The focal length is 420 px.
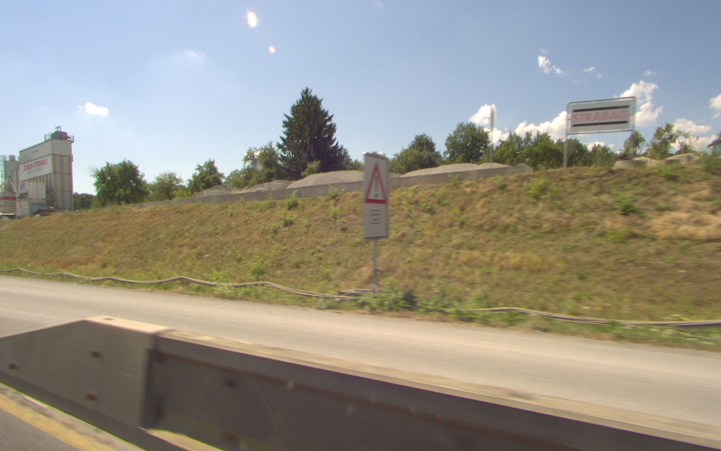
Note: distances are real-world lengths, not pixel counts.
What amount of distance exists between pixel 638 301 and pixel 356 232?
909cm

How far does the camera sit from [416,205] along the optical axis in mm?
16091

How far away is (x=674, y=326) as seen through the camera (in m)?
6.73

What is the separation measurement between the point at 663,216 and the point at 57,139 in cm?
8912

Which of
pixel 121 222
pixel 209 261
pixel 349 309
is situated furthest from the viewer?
pixel 121 222

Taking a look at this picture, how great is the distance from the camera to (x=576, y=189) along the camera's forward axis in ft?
45.3

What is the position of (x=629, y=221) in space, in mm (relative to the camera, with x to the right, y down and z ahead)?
(7372, -95, 11736)

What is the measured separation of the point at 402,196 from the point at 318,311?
8.63 meters

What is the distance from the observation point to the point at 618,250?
10.9 meters

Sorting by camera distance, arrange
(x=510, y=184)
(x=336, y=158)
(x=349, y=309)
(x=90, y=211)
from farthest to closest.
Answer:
(x=336, y=158) → (x=90, y=211) → (x=510, y=184) → (x=349, y=309)

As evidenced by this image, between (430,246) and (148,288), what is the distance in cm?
906

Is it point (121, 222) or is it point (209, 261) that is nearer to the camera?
point (209, 261)

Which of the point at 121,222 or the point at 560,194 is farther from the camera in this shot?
the point at 121,222

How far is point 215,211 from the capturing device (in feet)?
72.2

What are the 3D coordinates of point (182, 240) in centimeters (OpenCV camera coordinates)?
(-852, 69, 2014)

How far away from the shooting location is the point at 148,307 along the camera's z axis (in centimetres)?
926

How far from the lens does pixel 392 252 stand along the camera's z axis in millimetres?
13882

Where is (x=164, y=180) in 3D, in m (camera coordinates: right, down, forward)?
(-36.51, -8.17, 78.22)

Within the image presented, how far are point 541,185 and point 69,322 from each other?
44.4ft

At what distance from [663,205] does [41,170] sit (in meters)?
94.6

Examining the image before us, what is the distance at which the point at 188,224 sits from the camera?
21.7 meters

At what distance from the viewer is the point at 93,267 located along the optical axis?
64.6ft

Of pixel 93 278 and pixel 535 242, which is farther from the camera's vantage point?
pixel 93 278
